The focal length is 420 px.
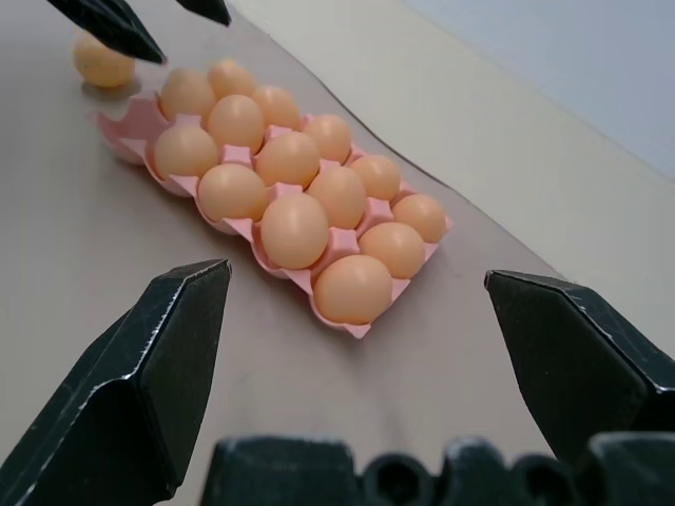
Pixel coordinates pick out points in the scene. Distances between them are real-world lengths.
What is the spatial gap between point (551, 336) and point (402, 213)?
21.8 cm

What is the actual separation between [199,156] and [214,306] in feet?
0.596

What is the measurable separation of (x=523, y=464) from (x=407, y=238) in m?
0.211

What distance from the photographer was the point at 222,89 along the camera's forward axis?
12.71 inches

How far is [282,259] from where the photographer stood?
0.229 metres

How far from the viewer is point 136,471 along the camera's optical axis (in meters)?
0.062

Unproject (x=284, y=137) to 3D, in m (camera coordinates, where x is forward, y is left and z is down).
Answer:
(0.280, 0.033, -0.076)

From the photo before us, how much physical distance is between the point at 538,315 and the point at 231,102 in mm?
262

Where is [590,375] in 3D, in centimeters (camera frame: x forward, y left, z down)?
(6.6, -4.1, 2.0)

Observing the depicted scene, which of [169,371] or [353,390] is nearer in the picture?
[169,371]

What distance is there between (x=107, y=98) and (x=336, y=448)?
36.1 cm

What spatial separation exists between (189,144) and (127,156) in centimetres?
5.3

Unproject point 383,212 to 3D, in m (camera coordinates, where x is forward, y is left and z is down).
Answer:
(0.286, -0.034, -0.027)

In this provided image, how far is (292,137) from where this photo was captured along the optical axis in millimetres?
280

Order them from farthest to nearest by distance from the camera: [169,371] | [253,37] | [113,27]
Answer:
1. [253,37]
2. [113,27]
3. [169,371]

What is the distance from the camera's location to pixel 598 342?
65 millimetres

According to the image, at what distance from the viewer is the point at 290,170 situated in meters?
0.274

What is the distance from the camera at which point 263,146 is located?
0.305m

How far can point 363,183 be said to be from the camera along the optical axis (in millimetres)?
282

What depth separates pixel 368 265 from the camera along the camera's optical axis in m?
0.236

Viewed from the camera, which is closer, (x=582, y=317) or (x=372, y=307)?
(x=582, y=317)

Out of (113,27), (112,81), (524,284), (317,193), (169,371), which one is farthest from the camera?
(112,81)
